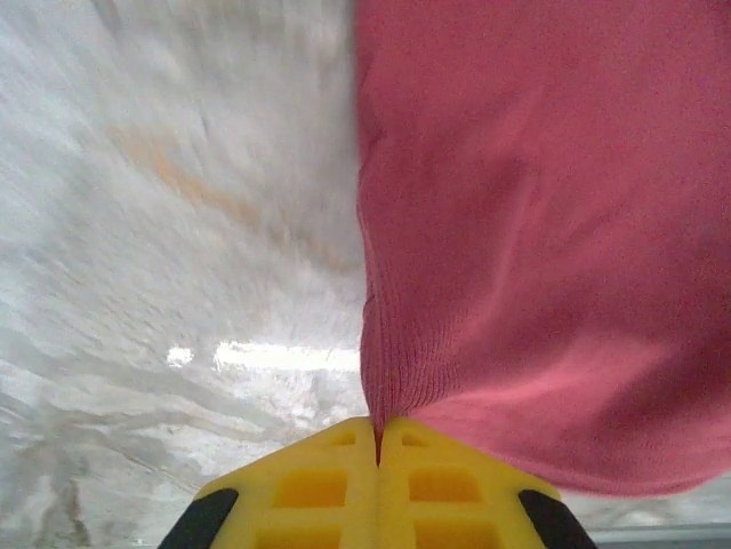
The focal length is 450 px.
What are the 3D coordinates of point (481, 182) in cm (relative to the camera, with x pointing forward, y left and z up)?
(21.8, -5.4, 4.5)

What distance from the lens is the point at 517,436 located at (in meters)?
0.260

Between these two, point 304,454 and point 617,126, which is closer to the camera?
point 304,454

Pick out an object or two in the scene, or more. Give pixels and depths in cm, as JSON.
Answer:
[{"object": "shiny table", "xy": [171, 230], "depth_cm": 20.6}]

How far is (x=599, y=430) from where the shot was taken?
0.264 meters

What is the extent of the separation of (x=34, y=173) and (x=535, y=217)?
0.232 meters

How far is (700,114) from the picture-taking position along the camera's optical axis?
23.0cm

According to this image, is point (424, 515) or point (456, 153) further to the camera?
point (456, 153)

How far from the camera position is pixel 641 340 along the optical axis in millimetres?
252

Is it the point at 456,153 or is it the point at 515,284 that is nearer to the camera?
the point at 456,153

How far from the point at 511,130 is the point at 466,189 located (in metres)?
0.035

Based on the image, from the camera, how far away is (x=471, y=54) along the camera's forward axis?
20.3 centimetres

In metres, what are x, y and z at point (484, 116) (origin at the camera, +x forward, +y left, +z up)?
(0.211, -0.054, 0.075)

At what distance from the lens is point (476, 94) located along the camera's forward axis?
0.208 metres

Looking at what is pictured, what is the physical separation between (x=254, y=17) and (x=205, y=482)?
0.232 m

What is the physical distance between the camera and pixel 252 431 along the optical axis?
0.239m

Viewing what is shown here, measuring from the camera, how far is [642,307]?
251 mm

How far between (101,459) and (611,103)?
0.316m
